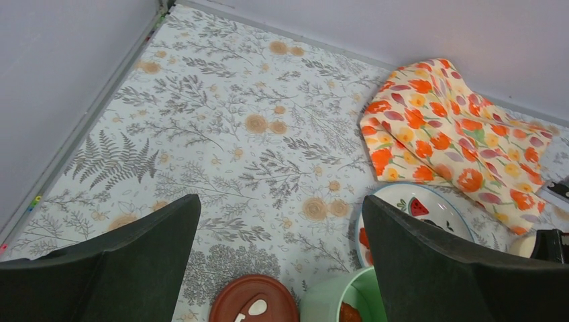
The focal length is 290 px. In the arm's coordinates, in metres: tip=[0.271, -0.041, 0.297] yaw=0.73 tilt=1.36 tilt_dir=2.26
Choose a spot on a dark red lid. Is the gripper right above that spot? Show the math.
Dark red lid: at (255, 298)
Where the gripper would land: (248, 272)
Gap right in the picture ~ 0.011 m
Gap up in the picture ~ -0.034 m
Picture right, in the arm's axes = (cos(yaw), sin(yaw)) = (cos(0.73), sin(0.73)) = (0.745, 0.667)
Picture up, in the arm's axes = (-sin(yaw), cos(yaw)) = (-0.667, 0.745)
Move = gap right * picture right + gap up * picture up = 0.011 * (0.745, 0.667) + (-0.034) * (-0.667, 0.745) = (0.031, -0.018) m
Target = tip + move = (0.271, -0.041) + (0.031, -0.018) = (0.302, -0.059) m
Distance to move = sqrt(0.031**2 + (-0.018)**2) = 0.036 m
Lined up (within 0.02 m)? 0.036 >= 0.02, so no
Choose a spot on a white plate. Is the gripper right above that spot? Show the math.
White plate: at (411, 197)
Where the gripper would land: (248, 272)
Gap right in the picture ~ 0.271 m
Gap up in the picture ~ 0.125 m
Picture right, in the arm's axes = (cos(yaw), sin(yaw)) = (cos(0.73), sin(0.73)) = (0.745, 0.667)
Picture up, in the arm's axes = (-sin(yaw), cos(yaw)) = (-0.667, 0.745)
Move = gap right * picture right + gap up * picture up = 0.271 * (0.745, 0.667) + 0.125 * (-0.667, 0.745) = (0.119, 0.274) m
Target = tip + move = (0.271, -0.041) + (0.119, 0.274) = (0.390, 0.233) m
Distance to move = sqrt(0.119**2 + 0.274**2) = 0.299 m
Lined up (within 0.02 m)? 0.299 >= 0.02, so no
